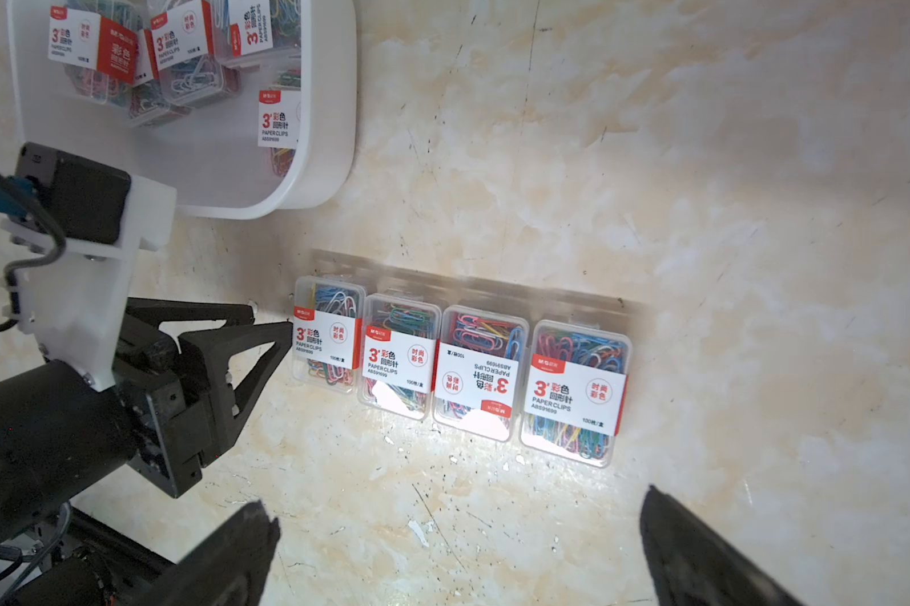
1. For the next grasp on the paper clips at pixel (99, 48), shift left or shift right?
Left
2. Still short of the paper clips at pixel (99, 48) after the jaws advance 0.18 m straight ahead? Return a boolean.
True
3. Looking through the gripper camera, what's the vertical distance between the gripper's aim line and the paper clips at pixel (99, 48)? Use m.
Up: 0.115 m
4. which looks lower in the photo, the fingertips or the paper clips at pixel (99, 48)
The fingertips
